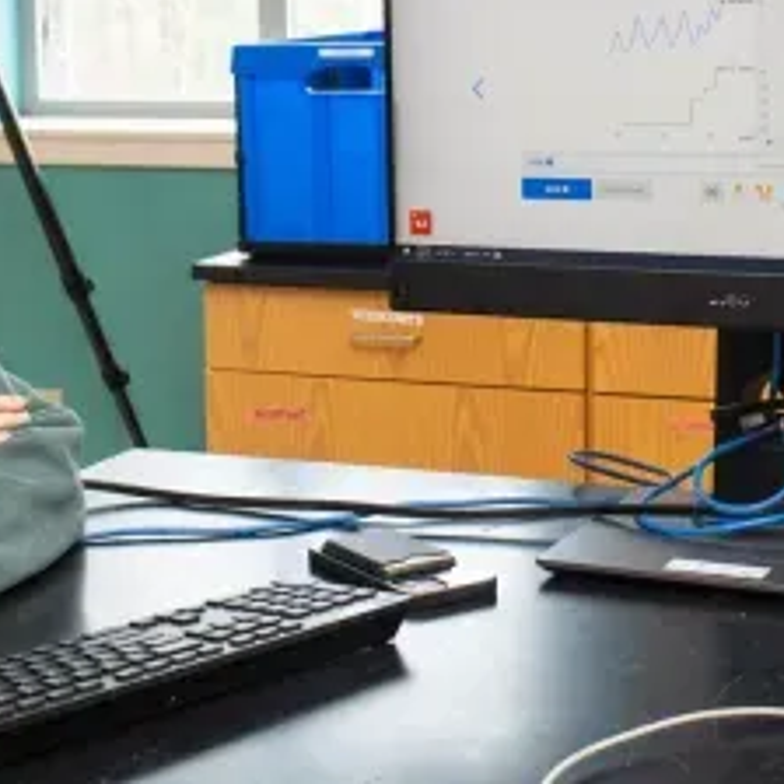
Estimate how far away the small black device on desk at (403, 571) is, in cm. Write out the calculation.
Edges: (324, 537), (488, 604)
True size ≈ 11.1 cm
Apparent size = sqrt((488 - 324)^2 + (604 - 537)^2) = 177 px
Focal length ≈ 2130 px
Distance from the camera = focal length * true size / apparent size = 2130 * 11.1 / 177 = 133.6 cm
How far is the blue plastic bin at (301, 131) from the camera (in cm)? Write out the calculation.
Edges: (313, 36), (313, 256)
True size ≈ 29.0 cm
Apparent size = 256 - 36 = 220 px
Distance from the camera = focal length * true size / apparent size = 2130 * 29.0 / 220 = 280.8 cm
